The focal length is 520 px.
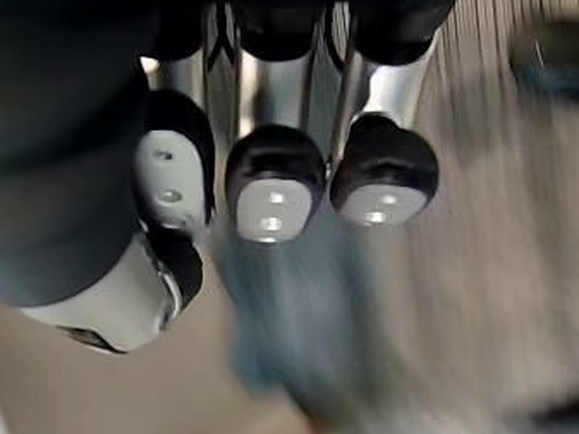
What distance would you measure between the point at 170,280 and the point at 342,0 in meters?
0.06

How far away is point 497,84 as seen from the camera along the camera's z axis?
0.57 metres

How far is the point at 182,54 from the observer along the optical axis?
0.314 feet

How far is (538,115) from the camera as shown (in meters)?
0.56

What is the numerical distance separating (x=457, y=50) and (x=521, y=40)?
5.7 centimetres

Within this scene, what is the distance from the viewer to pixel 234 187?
11.0cm

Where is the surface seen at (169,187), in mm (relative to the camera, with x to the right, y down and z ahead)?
(-23, -5, 99)

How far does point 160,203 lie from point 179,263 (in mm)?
14

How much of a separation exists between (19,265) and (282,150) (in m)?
0.05

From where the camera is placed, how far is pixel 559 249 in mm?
563

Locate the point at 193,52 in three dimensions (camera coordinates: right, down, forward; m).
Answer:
(-0.017, -0.029, 0.096)

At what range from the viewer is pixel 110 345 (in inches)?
3.88

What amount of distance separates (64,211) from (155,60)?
0.04 meters

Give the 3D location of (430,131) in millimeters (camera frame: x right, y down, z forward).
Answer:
(146, -87, 593)

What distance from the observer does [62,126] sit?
5.8 cm

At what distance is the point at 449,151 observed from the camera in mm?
588

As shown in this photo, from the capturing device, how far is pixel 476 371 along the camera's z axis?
60.1cm
